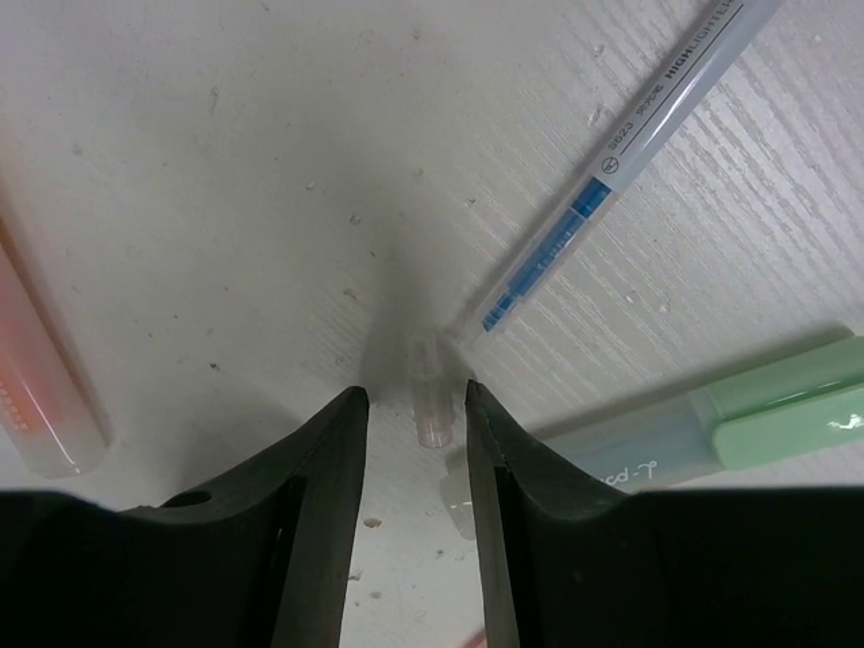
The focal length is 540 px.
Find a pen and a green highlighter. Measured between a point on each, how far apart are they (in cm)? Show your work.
Pen: pixel (716, 43), depth ≈ 11.0 cm
Green highlighter: pixel (787, 408), depth ≈ 12.6 cm
Difference in the image plane ≈ 8.2 cm
Depth difference = 12.6 − 11.0 = 1.6 cm
Total distance = √(difference in the image plane² + depth difference²) = √(8.2² + 1.6²) = 8.4 cm
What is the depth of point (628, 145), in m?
0.118
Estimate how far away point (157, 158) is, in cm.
13.3
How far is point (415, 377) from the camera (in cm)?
14.9
